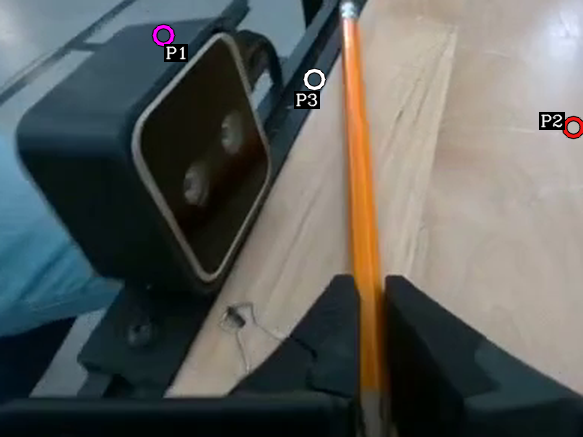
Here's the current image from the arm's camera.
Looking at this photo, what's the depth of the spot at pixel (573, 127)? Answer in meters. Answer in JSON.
{"answer_m": 0.146}

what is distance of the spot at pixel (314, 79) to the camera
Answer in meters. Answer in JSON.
{"answer_m": 0.171}

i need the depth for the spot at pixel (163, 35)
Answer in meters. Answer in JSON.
{"answer_m": 0.102}

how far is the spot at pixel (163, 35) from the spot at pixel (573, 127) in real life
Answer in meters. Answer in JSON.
{"answer_m": 0.123}

